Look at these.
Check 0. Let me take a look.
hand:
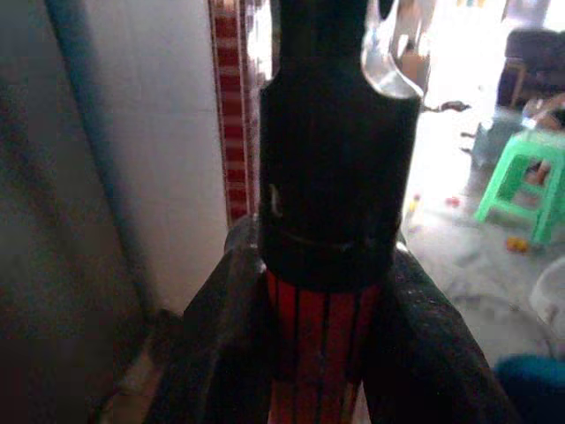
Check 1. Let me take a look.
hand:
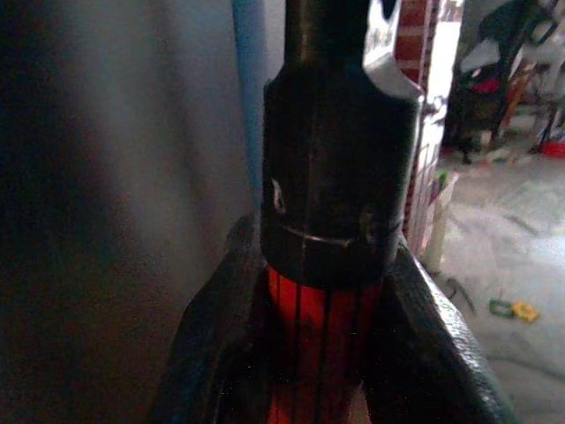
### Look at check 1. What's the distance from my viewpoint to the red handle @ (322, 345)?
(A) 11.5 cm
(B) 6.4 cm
(B) 6.4 cm

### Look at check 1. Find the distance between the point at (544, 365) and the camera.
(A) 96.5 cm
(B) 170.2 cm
(A) 96.5 cm

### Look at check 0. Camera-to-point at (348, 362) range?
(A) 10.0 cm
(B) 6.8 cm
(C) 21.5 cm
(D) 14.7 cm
(B) 6.8 cm

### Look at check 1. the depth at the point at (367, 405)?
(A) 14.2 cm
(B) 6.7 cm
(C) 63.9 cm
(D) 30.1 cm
(B) 6.7 cm

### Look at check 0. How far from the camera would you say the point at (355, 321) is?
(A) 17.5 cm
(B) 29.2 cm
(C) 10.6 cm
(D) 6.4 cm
(D) 6.4 cm

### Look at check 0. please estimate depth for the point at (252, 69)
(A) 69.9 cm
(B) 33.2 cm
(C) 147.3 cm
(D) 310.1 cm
(A) 69.9 cm

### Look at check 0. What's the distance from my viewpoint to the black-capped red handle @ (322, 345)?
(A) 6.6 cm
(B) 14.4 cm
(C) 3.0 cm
(A) 6.6 cm

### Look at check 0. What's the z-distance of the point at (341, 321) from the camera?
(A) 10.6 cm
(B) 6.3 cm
(B) 6.3 cm

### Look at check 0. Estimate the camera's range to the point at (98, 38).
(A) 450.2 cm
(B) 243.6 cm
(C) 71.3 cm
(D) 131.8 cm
(C) 71.3 cm

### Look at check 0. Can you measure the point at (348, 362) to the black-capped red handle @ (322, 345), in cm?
0.7 cm.

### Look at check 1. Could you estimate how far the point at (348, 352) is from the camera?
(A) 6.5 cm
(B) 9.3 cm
(A) 6.5 cm

